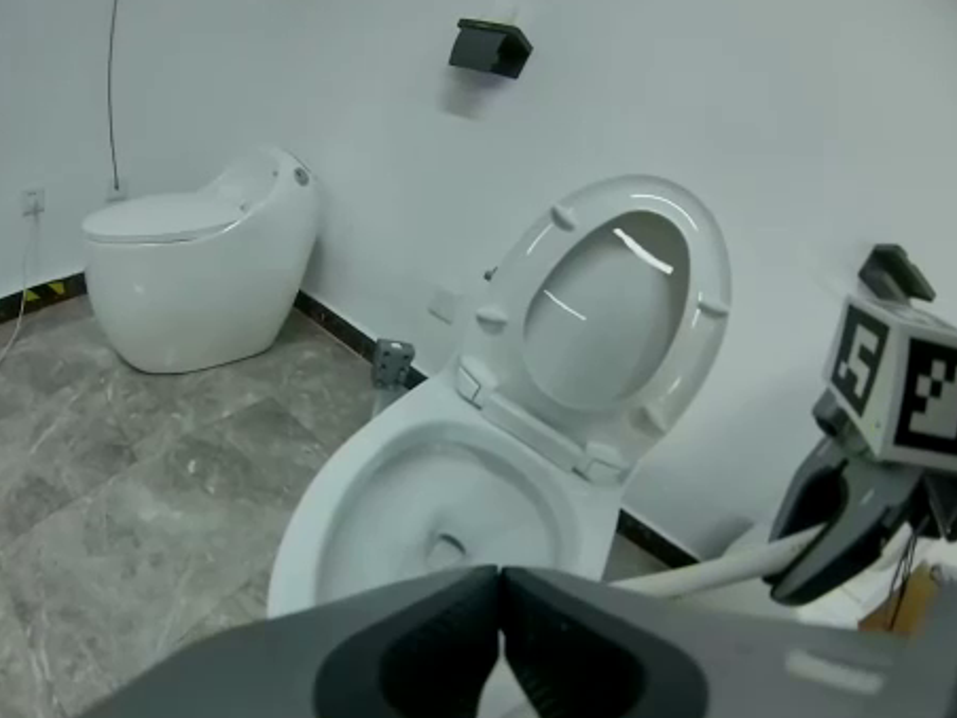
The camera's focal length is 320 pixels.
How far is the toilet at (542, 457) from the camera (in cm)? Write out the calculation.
Physical size ≈ 37.9 cm
Opposite edges: (442, 371), (615, 521)
Size in the image = √((615 - 442)² + (521 - 371)²) = 229 px
Distance = focal length · physical size / size in the image = 320 · 37.9 / 229 = 53.0 cm
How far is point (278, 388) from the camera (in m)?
0.87
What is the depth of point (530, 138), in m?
0.67
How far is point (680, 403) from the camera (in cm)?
43.8
